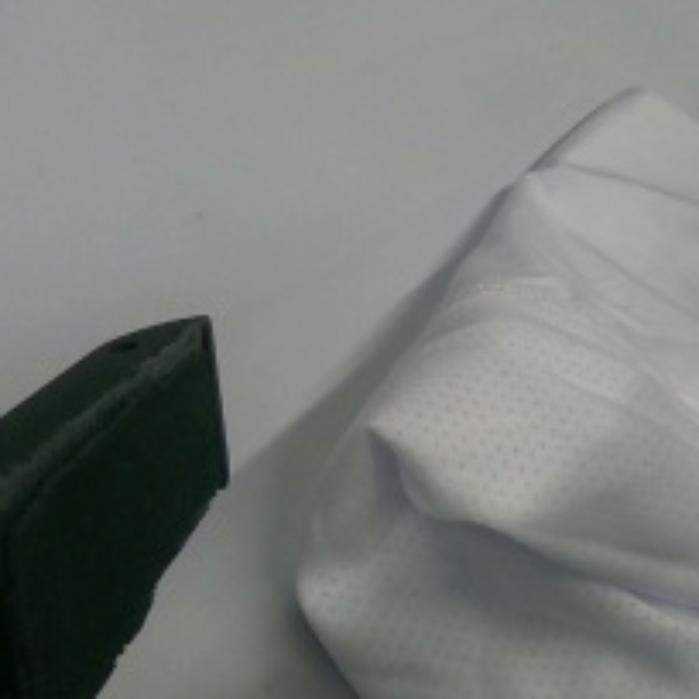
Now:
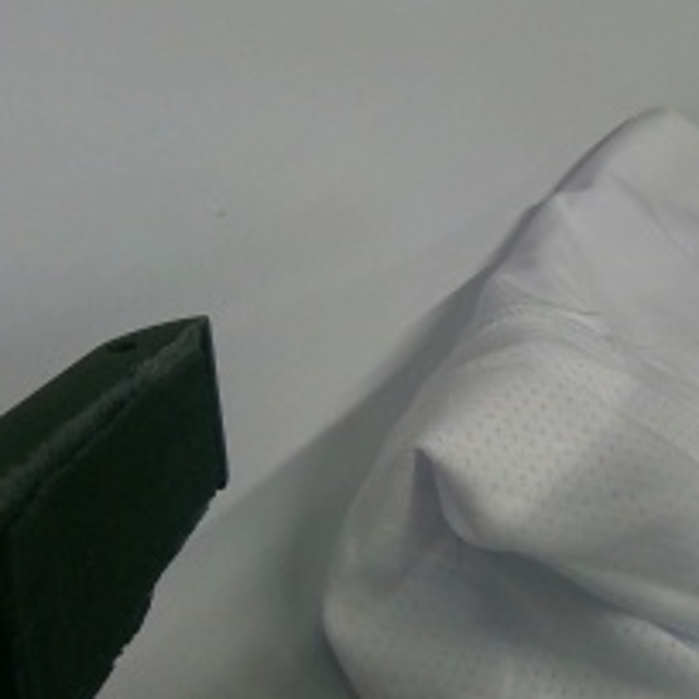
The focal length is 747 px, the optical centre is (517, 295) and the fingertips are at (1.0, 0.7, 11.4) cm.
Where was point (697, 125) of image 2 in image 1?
[672, 102]
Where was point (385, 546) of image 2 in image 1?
[348, 521]
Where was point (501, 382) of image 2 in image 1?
[453, 361]
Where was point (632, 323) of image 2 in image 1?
[597, 295]
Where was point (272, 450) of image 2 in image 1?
[252, 438]
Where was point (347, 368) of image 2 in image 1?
[322, 356]
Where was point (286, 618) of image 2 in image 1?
[267, 598]
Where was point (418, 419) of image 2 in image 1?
[376, 401]
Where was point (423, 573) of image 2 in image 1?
[391, 546]
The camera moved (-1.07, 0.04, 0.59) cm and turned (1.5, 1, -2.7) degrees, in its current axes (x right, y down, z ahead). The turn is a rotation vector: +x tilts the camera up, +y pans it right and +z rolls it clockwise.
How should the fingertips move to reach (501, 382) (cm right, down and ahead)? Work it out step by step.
Same point in image 1: (453, 361)
Lens distortion: small
Without the rotation = (453, 361) rotated by (-1.5, -1, 2.7) degrees = (436, 377)
Shift in x = 436 - 501 = -65 px
Pixels from centre = 436 - 517 = -81 px
Depth = (focal length × move right - pixels from centre × move ahead) / shift = (747 × (-1.07) - (-81) × 0.59) / (-65) = (-799.29 - (-47.79)) / (-65) = -751.5 / (-65) = 11.6 cm
Right of the camera = (x - centre x) × depth / focal length = (501 - 517) × 11.6 / 747 = -0.2 cm
Down from the camera = (y - centre y) × depth / focal length = (382 - 295) × 11.6 / 747 = 1.4 cm
Offset = (right, down, depth) - fingertips = (-0.2, 1.4, 11.6) - (1.0, 0.7, 11.4) = (-1.2, 0.7, 0.2) cm
Between the fingers? yes
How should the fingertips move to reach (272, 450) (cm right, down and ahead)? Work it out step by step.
Same point in image 1: (252, 438)
Lens distortion: small
Without the rotation = (252, 438) rotated by (-1.5, -1, 2.7) degrees = (229, 446)
Shift in x = 229 - 272 = -43 px
Pixels from centre = 229 - 517 = -288 px
Depth = (focal length × move right - pixels from centre × move ahead) / shift = (747 × (-1.07) - (-288) × 0.59) / (-43) = (-799.29 - (-169.92)) / (-43) = -629.37 / (-43) = 14.6 cm
Right of the camera = (x - centre x) × depth / focal length = (272 - 517) × 14.6 / 747 = -4.8 cm
Down from the camera = (y - centre y) × depth / focal length = (450 - 295) × 14.6 / 747 = 3.0 cm
Offset = (right, down, depth) - fingertips = (-4.8, 3.0, 14.6) - (1.0, 0.7, 11.4) = (-5.8, 2.3, 3.2) cm
Between the fingers? no
